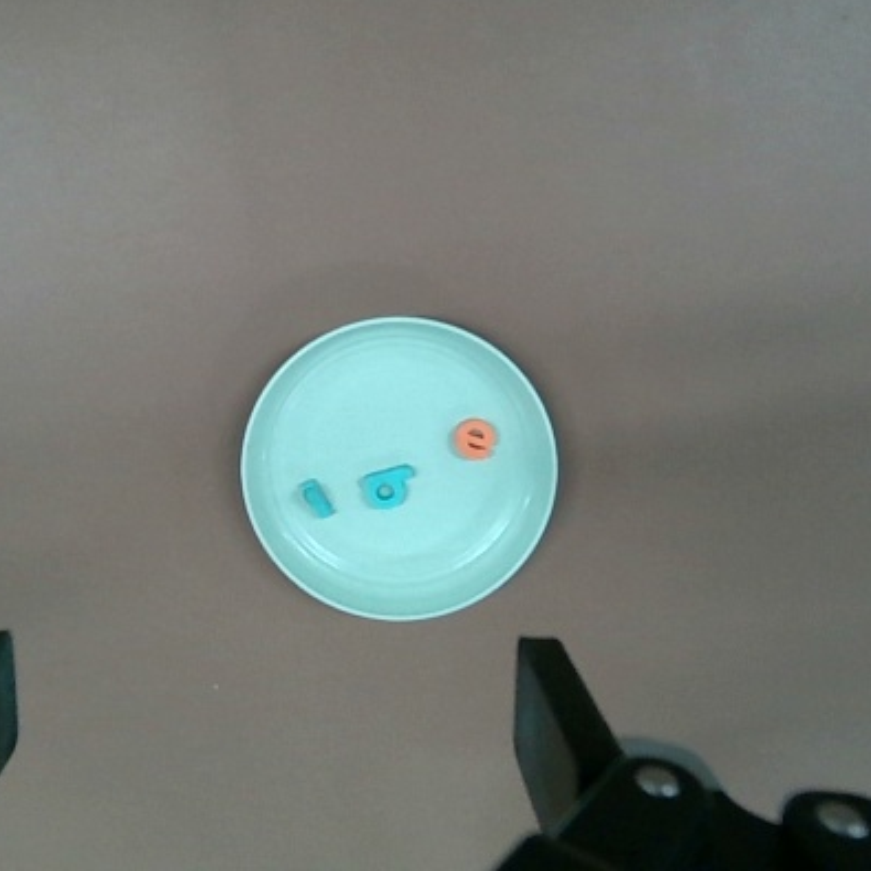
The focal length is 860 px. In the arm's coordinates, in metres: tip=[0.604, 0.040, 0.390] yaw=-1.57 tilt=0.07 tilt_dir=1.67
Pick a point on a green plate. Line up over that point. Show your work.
Green plate: at (369, 384)
Going straight down, the gripper lands at: (349, 364)
Gap right in the picture ≈ 0.013 m
Gap up in the picture ≈ -0.013 m
Picture right, in the arm's axes = (cos(yaw), sin(yaw)) = (cos(-1.57), sin(-1.57)) = (0.001, -1.000)
Picture up, in the arm's axes = (-sin(yaw), cos(yaw)) = (1.000, 0.001)
Move = gap right × picture right + gap up × picture up = 0.013 × (0.001, -1.000) + (-0.013) × (1.000, 0.001) = (-0.013, -0.013) m
Target = tip + move = (0.604, 0.040) + (-0.013, -0.013) = (0.591, 0.027) m
Distance to move = √((-0.013)² + (-0.013)²) = 0.018 m
Lined up to begin with (within 0.02 m)? 0.018 < 0.02, so yes
